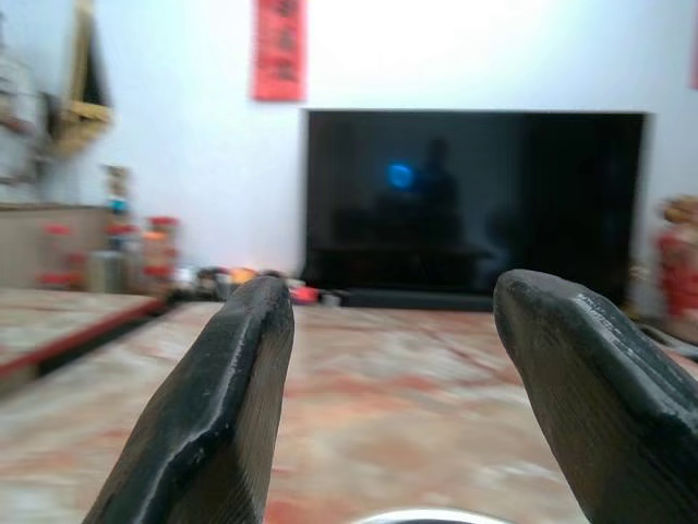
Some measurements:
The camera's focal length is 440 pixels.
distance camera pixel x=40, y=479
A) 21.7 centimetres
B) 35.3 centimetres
B
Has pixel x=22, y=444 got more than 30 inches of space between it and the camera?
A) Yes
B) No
B
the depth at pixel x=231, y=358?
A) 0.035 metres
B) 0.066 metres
B
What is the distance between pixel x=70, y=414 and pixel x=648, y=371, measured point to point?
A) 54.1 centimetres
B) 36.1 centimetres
A
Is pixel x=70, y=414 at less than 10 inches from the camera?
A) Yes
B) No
B
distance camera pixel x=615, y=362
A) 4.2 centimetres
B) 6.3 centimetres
B
